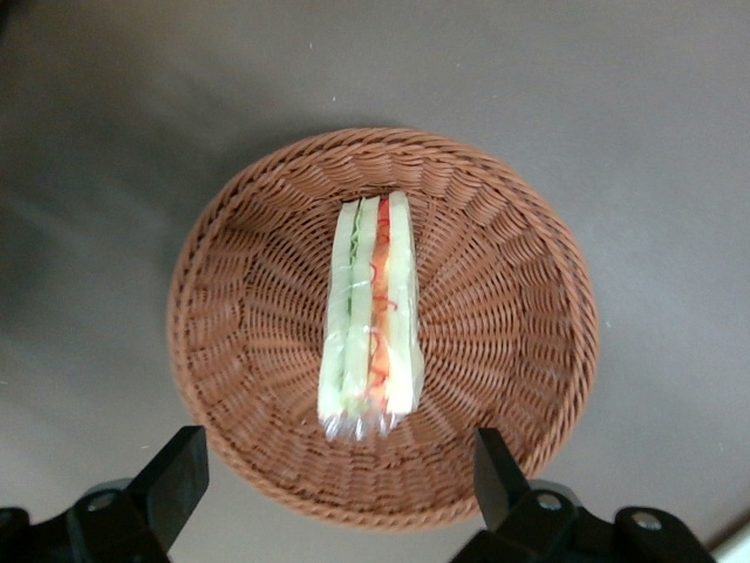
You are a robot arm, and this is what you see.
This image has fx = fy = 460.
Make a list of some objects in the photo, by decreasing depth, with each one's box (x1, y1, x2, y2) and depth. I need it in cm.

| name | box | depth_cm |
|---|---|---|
| brown wicker basket | [168, 129, 598, 530] | 34.1 |
| wrapped sandwich | [318, 192, 424, 439] | 24.2 |

